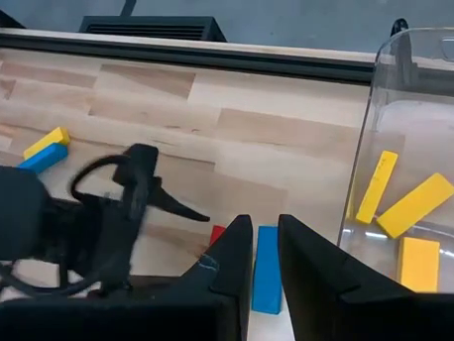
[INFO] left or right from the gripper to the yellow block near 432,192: right
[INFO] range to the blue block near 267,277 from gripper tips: 250 millimetres
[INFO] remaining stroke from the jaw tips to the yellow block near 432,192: 190 millimetres
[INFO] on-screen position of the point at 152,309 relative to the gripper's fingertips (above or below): below
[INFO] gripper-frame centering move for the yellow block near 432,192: right by 176 millimetres, down by 69 millimetres
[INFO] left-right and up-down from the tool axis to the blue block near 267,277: right by 17 millimetres, down by 165 millimetres
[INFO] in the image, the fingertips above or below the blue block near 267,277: above
